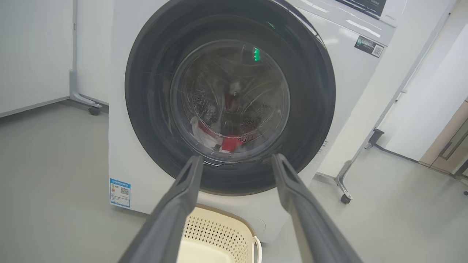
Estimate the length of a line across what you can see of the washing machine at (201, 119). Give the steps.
True size ≈ 59.9 cm
Opposite edges: (109, 118), (345, 121)
Size in pixels = √((345 - 109)² + (121 - 118)²) = 236 px
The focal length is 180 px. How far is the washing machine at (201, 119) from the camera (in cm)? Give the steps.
Distance from the camera = focal length · true size / size in pixels = 180 · 59.9 / 236 = 45.7 cm
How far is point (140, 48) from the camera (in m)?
0.366
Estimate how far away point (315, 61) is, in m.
0.360
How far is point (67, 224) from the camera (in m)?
0.504
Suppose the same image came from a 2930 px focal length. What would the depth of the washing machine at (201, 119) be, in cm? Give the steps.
Distance from the camera = focal length · true size / size in pixels = 2930 · 59.9 / 236 = 743.7 cm
